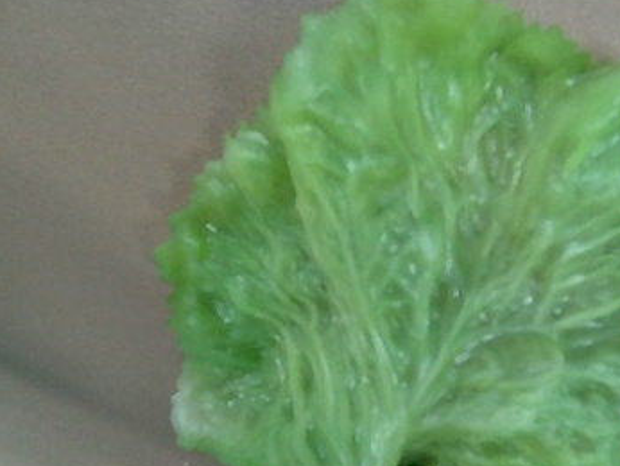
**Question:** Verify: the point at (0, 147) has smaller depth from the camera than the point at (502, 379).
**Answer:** no

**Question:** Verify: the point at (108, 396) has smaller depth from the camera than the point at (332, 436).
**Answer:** no

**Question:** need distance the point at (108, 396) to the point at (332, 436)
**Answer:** Approximately 6.1 cm.

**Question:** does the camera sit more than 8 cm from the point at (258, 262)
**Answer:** yes

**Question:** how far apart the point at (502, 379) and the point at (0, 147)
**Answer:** Close to 11.0 cm.

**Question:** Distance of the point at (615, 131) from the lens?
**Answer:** Approximately 11.4 cm.

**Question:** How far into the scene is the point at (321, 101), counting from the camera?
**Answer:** The point at (321, 101) sits about 12.0 cm away.

